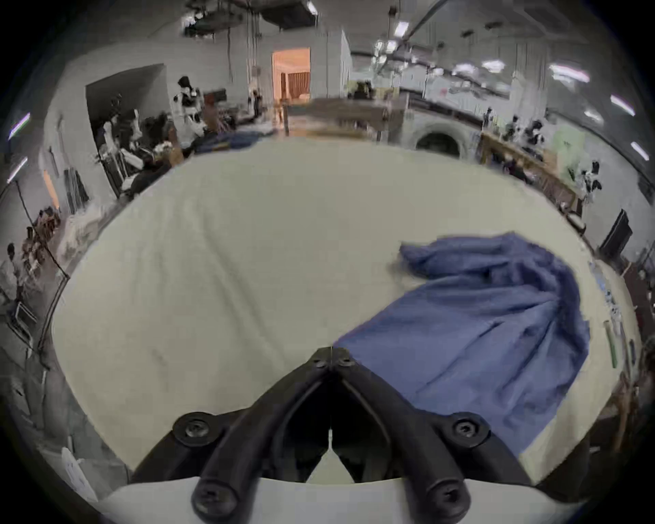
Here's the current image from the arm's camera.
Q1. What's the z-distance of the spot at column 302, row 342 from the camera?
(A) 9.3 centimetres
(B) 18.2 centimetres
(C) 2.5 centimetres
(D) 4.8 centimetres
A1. B

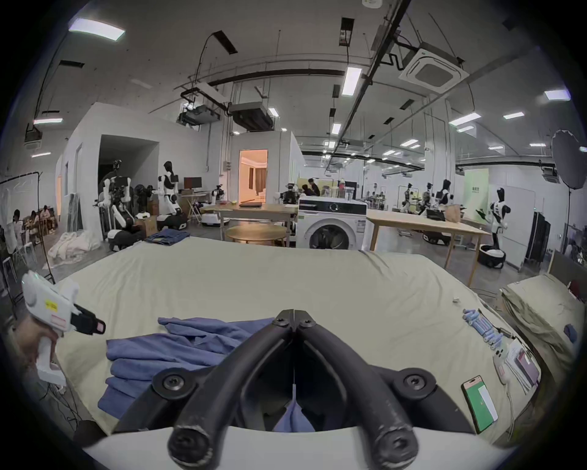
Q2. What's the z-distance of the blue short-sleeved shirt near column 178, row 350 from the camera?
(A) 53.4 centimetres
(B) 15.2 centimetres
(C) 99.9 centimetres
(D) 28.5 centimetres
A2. D

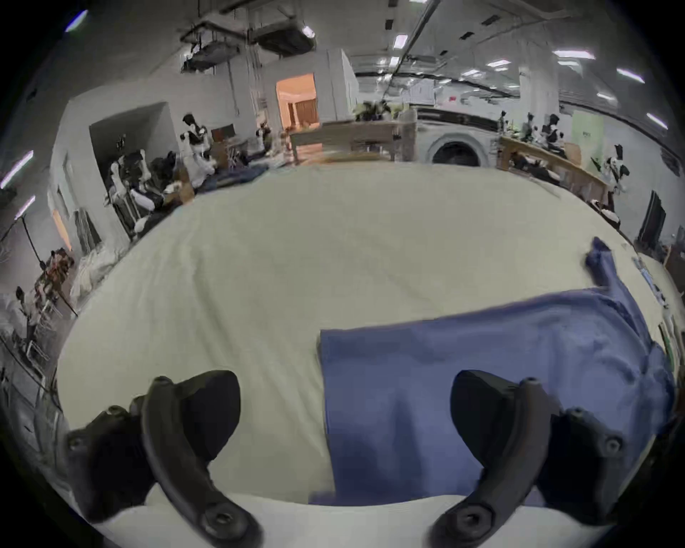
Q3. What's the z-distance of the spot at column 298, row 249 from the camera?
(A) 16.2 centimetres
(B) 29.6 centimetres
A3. B

